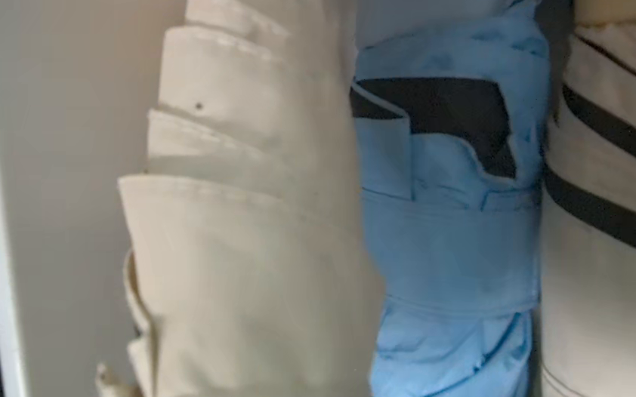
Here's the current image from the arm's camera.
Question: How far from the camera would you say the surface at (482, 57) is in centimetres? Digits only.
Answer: 14.8

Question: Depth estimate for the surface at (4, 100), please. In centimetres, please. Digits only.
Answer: 10.4

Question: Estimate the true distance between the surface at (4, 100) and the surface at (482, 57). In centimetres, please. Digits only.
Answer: 12.4

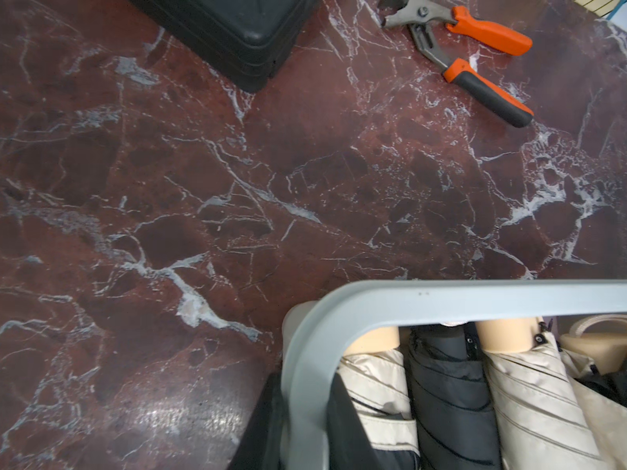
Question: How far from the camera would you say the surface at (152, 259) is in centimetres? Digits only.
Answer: 19.4

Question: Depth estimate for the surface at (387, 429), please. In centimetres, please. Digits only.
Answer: 15.0

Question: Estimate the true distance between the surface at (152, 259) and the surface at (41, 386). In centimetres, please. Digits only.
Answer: 10.1

